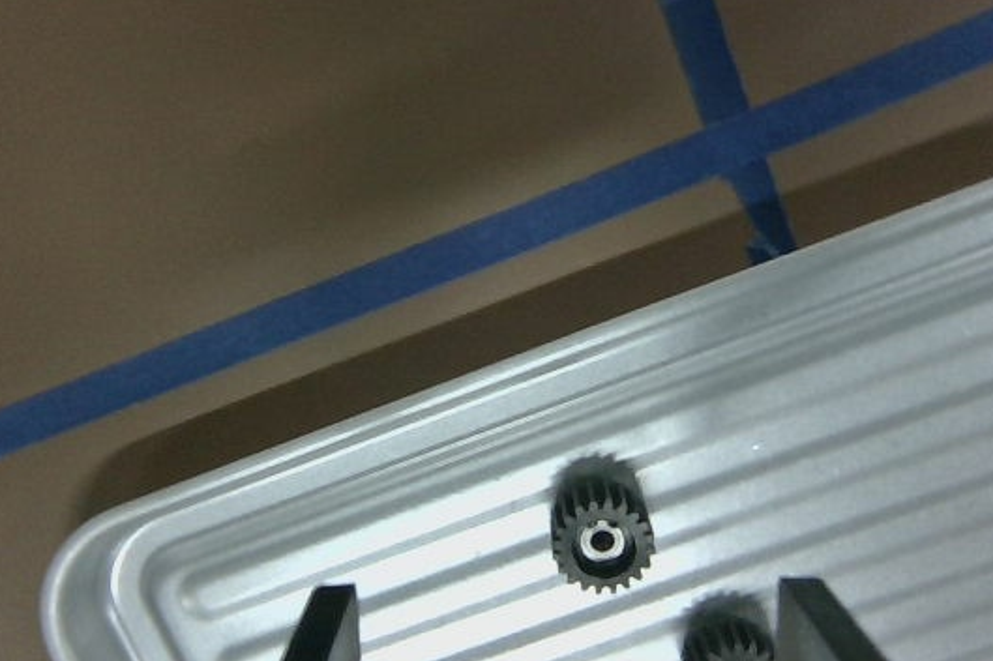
In the image, the sideways direction toward the ribbed metal tray near [860, 414] for the gripper is right.
Toward the ribbed metal tray near [860, 414], the bearing gear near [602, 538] must move in the image in this vertical direction: up.
Horizontal move in the image needed to bring the bearing gear to the ribbed metal tray near [860, 414]: right.
